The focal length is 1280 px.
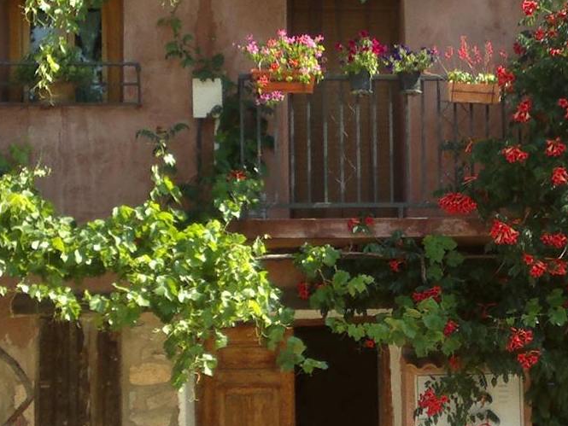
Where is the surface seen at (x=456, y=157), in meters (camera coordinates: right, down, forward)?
(1.37, -0.44, 10.05)

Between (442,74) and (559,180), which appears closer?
(559,180)

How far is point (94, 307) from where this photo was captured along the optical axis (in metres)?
8.62

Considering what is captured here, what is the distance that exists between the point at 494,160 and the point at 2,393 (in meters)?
4.30

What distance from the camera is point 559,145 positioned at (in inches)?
357

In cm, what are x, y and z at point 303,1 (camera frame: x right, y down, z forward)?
(18, -183, 1119)

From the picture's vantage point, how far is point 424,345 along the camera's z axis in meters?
9.09

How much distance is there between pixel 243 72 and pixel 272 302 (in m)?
2.47

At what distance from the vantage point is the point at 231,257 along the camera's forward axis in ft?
28.5

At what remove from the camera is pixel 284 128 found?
10725 millimetres

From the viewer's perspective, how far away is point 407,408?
9980mm

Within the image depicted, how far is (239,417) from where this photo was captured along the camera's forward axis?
11.0 m

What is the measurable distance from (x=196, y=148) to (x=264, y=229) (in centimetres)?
103

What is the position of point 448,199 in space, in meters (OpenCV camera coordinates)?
(1.24, -0.10, 9.49)

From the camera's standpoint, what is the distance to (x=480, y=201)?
9.55 metres

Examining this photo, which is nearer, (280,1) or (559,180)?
(559,180)

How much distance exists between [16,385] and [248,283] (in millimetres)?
2639

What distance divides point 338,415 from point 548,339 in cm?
499

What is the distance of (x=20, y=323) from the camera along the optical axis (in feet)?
34.2

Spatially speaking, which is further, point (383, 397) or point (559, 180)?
point (383, 397)

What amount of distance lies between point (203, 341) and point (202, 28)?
290cm
